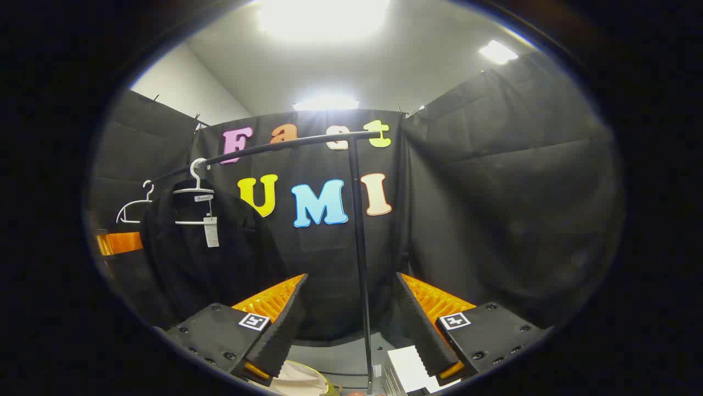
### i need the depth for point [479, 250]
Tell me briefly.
It's about 26 in away.

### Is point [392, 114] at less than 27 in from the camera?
no

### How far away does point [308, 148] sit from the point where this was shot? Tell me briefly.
The depth is 44 in.

